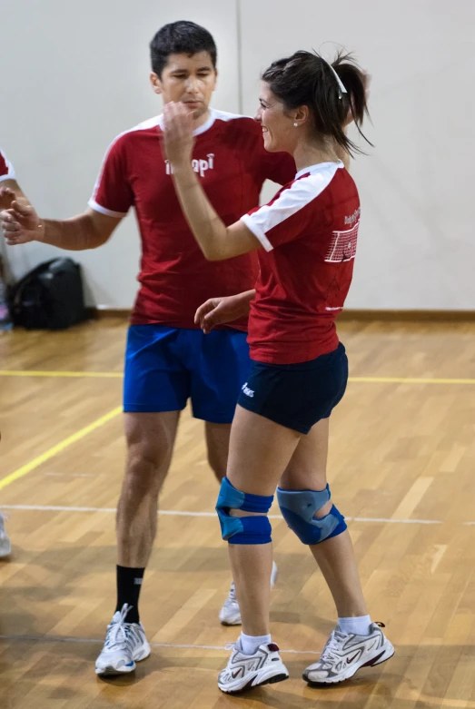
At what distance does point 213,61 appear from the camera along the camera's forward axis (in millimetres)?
5859

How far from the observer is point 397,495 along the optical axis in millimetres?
8398

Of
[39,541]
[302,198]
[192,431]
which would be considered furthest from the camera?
[192,431]

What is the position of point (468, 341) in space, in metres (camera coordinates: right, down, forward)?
(1.61, -0.09, 14.20)

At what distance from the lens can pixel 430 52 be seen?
15125 mm

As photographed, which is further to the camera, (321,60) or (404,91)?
(404,91)

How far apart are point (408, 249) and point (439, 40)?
1672 millimetres

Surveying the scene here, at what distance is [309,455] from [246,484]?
1.13 feet

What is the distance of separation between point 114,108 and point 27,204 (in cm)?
1051

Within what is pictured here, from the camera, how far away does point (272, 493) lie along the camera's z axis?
17.2 ft

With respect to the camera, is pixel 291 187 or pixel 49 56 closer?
pixel 291 187

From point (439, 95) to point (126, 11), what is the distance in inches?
101

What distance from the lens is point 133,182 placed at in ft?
19.2

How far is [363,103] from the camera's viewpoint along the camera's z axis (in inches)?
204

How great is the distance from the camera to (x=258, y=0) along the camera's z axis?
15.5 m

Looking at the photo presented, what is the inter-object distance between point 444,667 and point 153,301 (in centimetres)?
134

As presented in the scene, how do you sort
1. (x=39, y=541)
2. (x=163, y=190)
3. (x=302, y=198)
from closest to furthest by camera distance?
1. (x=302, y=198)
2. (x=163, y=190)
3. (x=39, y=541)

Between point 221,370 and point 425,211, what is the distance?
9895 millimetres

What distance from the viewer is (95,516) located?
8.14m

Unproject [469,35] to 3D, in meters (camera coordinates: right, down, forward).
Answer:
(1.70, -2.34, 14.91)

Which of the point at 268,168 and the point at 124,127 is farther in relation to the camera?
the point at 124,127

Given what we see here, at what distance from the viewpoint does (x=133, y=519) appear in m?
5.83

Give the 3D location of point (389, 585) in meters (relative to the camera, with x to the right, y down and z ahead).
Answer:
(0.50, 0.76, 6.67)
